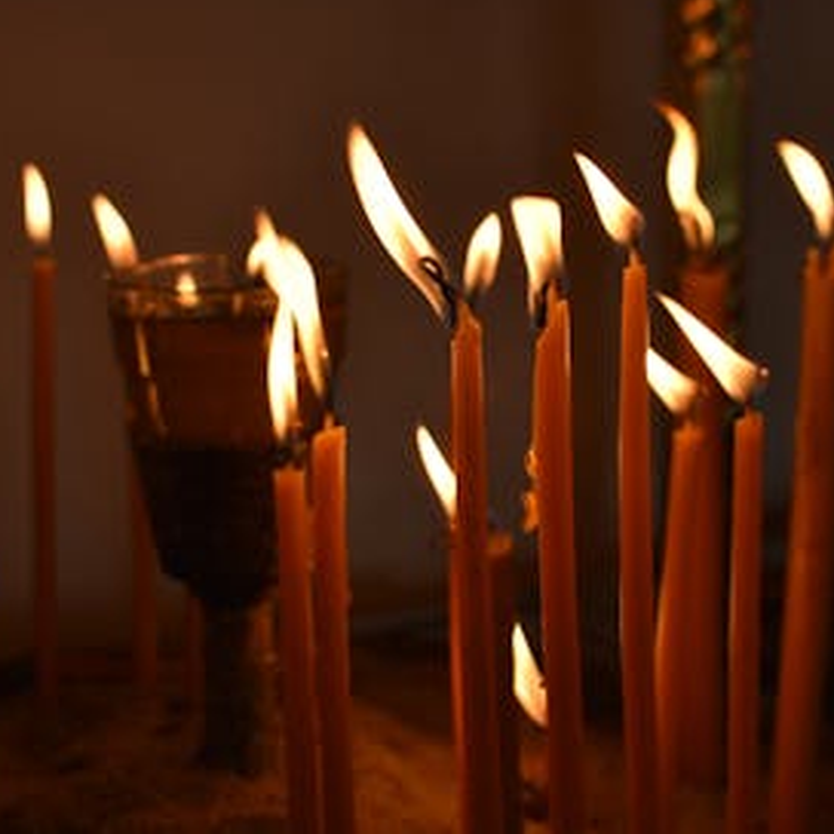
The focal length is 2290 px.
far object the spot at pixel (130, 139) vs the glass candle holder @ (213, 464): The spot at pixel (130, 139).
depth margin the spot at pixel (108, 504) over the tall thin candle @ (467, 470): 25.2 cm.
lens-to-spot at pixel (455, 84) distance: 80.7 cm.
